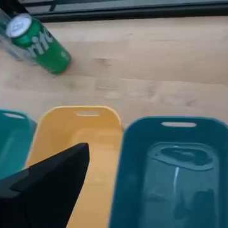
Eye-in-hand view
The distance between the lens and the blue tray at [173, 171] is 31.9 cm.
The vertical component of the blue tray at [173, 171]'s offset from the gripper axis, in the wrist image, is 13.8 cm down.
